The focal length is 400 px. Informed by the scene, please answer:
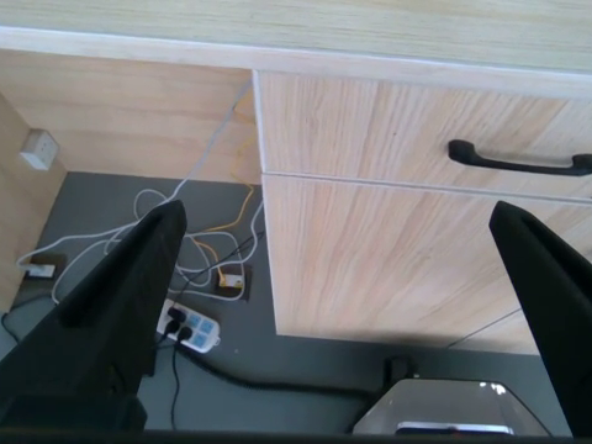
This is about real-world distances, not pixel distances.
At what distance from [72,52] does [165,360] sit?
0.860 m

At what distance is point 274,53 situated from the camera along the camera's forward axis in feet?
0.873

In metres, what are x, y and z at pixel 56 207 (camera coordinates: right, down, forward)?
(-0.654, -0.039, 1.140)

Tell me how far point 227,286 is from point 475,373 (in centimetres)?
66.8

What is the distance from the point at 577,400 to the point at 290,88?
254 millimetres

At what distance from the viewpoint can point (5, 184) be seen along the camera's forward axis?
3.216 ft

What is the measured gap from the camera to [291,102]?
30.5cm

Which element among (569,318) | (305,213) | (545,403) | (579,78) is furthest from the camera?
(545,403)

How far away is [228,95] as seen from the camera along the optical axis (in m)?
0.891

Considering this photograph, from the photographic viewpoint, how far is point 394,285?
63.4 centimetres

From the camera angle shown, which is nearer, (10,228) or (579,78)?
(579,78)

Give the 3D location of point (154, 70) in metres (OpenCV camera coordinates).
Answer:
(-0.289, -0.311, 0.856)

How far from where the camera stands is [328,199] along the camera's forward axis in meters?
0.421

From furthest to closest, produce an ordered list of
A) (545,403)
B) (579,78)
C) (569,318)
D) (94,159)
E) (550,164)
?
(94,159) > (545,403) > (550,164) > (579,78) > (569,318)

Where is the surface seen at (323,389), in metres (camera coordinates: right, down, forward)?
(0.068, 0.403, 0.978)

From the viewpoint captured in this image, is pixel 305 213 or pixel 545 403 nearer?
pixel 305 213

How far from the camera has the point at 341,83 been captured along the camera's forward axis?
0.285 metres

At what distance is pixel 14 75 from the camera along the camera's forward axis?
0.895m

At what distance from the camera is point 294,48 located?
10.41 inches

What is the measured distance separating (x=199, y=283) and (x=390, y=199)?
769 millimetres

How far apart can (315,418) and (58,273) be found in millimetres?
740

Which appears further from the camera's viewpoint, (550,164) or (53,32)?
(550,164)

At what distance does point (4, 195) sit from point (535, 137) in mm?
1094
